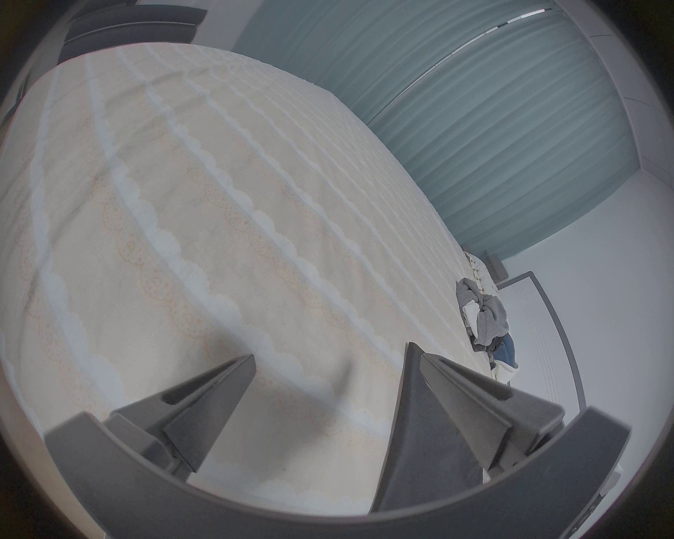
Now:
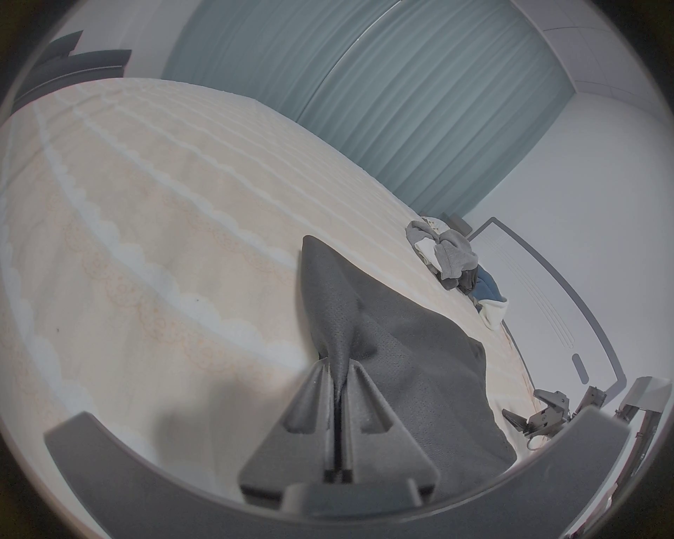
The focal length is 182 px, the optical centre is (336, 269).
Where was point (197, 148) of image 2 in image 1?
[321, 209]
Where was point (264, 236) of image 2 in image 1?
[388, 339]
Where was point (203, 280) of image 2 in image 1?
[365, 396]
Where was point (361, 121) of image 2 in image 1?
[432, 142]
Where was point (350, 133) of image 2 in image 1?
[418, 151]
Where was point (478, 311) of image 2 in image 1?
[491, 368]
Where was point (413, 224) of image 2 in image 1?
[464, 281]
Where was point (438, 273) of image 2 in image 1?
[473, 336]
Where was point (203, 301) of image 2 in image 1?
[367, 411]
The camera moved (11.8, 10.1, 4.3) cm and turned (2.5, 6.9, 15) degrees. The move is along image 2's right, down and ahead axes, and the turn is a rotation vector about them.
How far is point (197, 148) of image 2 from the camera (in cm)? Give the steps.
In image 1: (321, 209)
Lens distortion: too large to triangulate
Depth ≈ 17.0 cm
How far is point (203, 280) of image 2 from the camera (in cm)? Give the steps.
In image 1: (365, 396)
Lens distortion: too large to triangulate
Depth ≈ 9.5 cm
